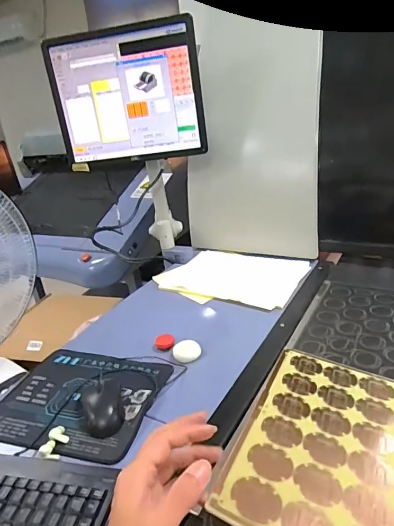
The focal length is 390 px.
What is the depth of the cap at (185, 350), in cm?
73.1
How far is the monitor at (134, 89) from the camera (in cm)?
95.8
